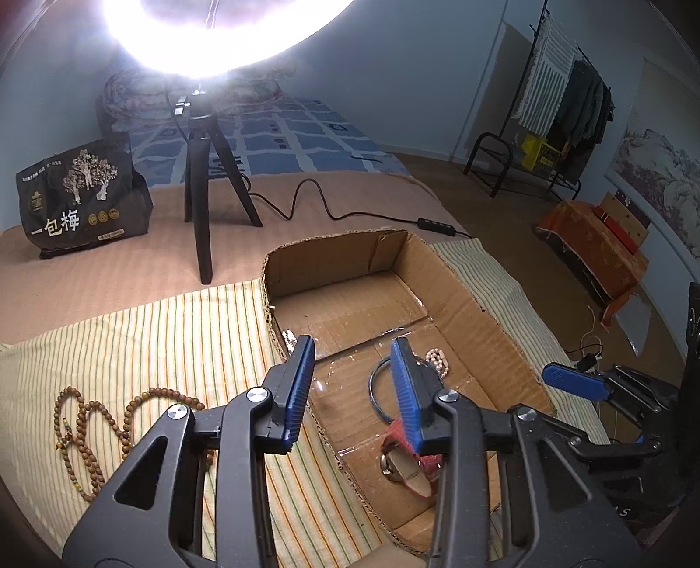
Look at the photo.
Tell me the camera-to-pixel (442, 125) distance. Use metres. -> 1.701 metres
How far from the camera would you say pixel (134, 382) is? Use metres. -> 0.169 metres
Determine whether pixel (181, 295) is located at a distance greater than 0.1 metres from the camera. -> yep
